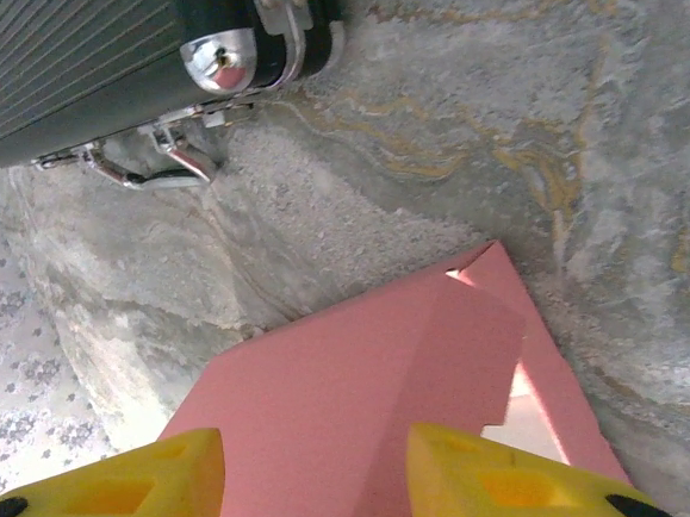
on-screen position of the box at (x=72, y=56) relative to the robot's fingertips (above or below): above
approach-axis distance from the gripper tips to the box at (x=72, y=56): 5 inches
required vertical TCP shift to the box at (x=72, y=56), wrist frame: 3 inches up
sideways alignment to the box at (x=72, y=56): 4 inches left
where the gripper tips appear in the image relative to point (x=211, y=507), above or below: above
